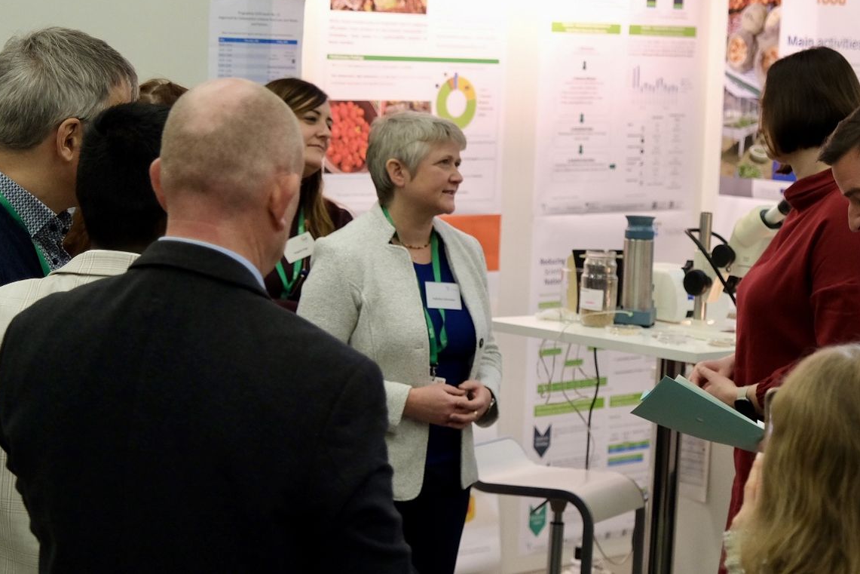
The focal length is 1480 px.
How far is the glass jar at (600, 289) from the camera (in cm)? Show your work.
Edge pixels: (600, 250), (597, 327)
True size ≈ 23.6 cm
Size in pixels = √((600 - 597)² + (327 - 250)²) = 77 px
Depth = focal length × true size / size in pixels = 1480 × 23.6 / 77 = 453.6 cm
